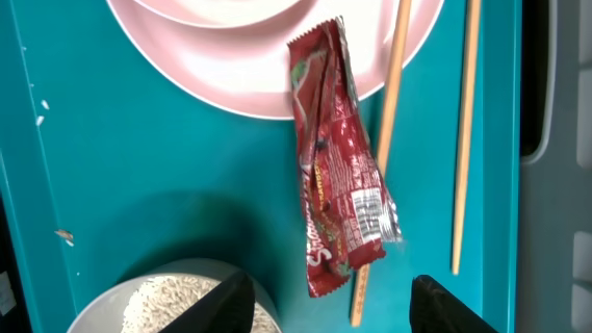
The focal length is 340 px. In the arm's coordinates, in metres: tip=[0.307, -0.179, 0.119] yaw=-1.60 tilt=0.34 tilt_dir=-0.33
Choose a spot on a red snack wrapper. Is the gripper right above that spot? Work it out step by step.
Red snack wrapper: at (348, 204)
Where the gripper would land: (317, 221)
Offset right in the image ~ 0.019 m
Offset up in the image ~ 0.002 m
Image right, in the arm's axes = (cos(yaw), sin(yaw)) = (cos(-1.60), sin(-1.60)) = (-0.029, -1.000)
Image up, in the arm's axes = (-sin(yaw), cos(yaw)) = (1.000, -0.029)
Move = offset right * image right + offset up * image up = 0.019 * (-0.029, -1.000) + 0.002 * (1.000, -0.029) = (0.001, -0.019) m
New position = tip + move = (0.307, -0.179) + (0.001, -0.019) = (0.308, -0.198) m
Distance to move = sqrt(0.001**2 + (-0.019)**2) = 0.019 m
Lined up (within 0.02 m)? 0.019 < 0.02, so yes
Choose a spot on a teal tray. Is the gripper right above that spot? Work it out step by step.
Teal tray: at (149, 172)
Where the gripper would land: (317, 221)
Offset right in the image ~ -0.100 m
Offset up in the image ~ 0.017 m
Image right, in the arm's axes = (cos(yaw), sin(yaw)) = (cos(-1.60), sin(-1.60)) = (-0.029, -1.000)
Image up, in the arm's axes = (-sin(yaw), cos(yaw)) = (1.000, -0.029)
Move = offset right * image right + offset up * image up = -0.100 * (-0.029, -1.000) + 0.017 * (1.000, -0.029) = (0.020, 0.100) m
New position = tip + move = (0.307, -0.179) + (0.020, 0.100) = (0.327, -0.079) m
Distance to move = sqrt(0.020**2 + 0.100**2) = 0.102 m
Lined up (within 0.02 m)? 0.102 >= 0.02, so no
